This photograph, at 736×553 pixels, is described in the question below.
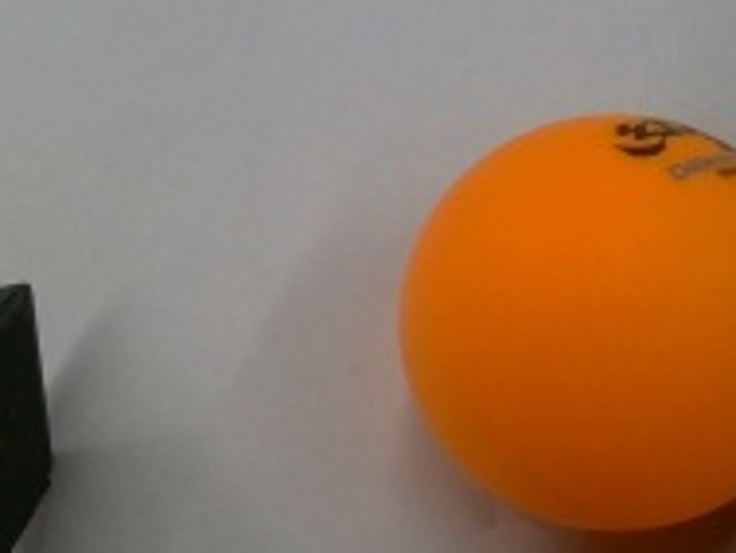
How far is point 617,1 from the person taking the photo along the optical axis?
13.1 centimetres

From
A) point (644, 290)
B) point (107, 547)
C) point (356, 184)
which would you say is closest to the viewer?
point (644, 290)

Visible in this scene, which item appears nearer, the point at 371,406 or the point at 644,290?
the point at 644,290

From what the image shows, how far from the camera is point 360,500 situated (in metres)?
0.10

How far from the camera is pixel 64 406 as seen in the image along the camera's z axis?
100 millimetres

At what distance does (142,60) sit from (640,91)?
0.236ft

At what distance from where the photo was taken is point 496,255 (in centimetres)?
7.5

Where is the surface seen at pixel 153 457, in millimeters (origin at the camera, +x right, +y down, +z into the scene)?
(-25, 21, 97)

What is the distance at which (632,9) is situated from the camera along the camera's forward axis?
0.13 m

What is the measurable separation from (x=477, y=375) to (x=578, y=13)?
0.07 meters

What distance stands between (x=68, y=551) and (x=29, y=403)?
0.066 ft

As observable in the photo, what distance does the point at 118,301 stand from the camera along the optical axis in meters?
0.11

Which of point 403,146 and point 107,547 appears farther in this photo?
point 403,146

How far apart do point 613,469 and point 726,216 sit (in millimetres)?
23

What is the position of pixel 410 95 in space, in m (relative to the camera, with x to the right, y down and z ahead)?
(0.006, -0.026, 0.122)

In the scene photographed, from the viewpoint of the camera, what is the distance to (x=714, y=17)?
0.425 ft

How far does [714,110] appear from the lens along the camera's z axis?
122mm

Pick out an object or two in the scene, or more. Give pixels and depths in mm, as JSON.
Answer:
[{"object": "white table", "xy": [282, 25], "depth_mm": 128}, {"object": "orange ball", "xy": [621, 317], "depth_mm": 69}]
